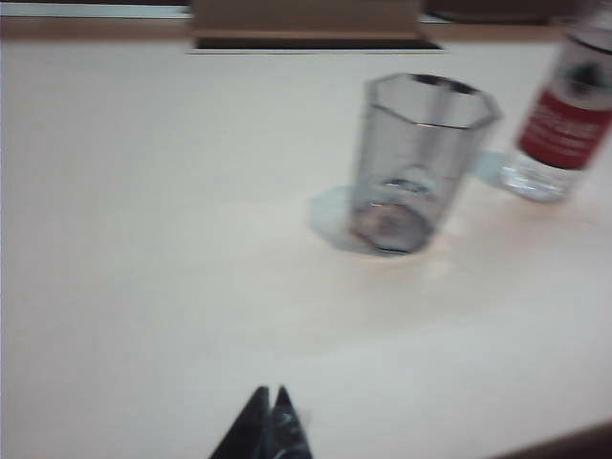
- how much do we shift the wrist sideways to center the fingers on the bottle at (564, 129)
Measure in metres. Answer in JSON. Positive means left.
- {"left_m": -0.198}
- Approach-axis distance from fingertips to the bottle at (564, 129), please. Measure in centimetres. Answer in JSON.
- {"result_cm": 26.6}
